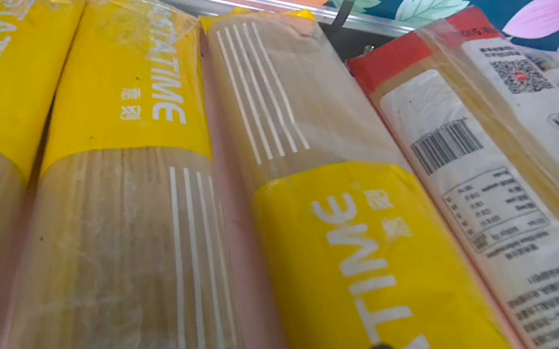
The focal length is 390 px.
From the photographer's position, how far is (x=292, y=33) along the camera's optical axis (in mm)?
250

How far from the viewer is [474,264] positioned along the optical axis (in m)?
0.203

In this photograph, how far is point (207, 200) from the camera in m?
0.150

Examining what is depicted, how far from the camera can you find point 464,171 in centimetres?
21.7

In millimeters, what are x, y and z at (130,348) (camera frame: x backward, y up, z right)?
(-105, -45, -41)

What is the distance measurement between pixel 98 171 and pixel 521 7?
0.367 meters

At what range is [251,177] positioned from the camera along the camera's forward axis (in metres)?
0.182

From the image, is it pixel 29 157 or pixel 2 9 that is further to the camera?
pixel 2 9

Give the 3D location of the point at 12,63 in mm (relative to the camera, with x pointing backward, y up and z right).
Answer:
(-157, 48, -124)

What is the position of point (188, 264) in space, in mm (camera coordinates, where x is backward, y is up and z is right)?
(-127, -28, -30)

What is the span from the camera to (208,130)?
184 mm

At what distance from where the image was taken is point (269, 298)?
0.540ft

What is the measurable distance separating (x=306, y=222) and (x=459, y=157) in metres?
0.100

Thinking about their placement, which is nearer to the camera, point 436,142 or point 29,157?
point 29,157

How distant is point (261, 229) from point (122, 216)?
64 mm

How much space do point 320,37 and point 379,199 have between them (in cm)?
12.9

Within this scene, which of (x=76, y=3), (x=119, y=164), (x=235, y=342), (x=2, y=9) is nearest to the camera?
(x=235, y=342)

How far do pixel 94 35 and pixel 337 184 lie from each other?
0.148 m

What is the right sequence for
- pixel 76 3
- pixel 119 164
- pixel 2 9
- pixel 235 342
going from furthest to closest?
pixel 76 3 > pixel 2 9 > pixel 119 164 > pixel 235 342

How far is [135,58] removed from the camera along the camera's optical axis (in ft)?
0.622

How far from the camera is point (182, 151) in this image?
0.157 metres

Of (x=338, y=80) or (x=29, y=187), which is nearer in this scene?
(x=29, y=187)

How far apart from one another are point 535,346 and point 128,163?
0.554 feet
